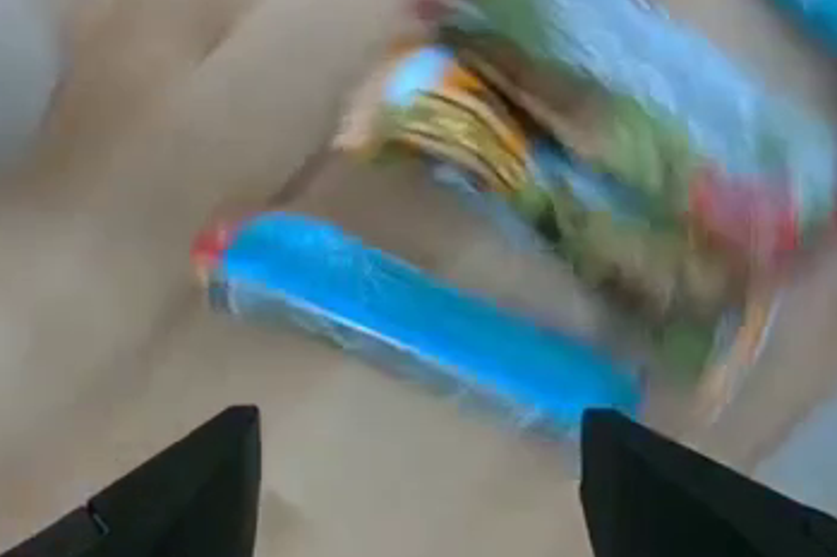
Within 3 cm, is the end effector aimed at the green-and-orange bar @ x=624, y=171? Yes or no?
=> No.
Forward gap along the tool axis between gripper tips and the green-and-orange bar @ x=624, y=171? Round it.
=> Roughly 10 cm.
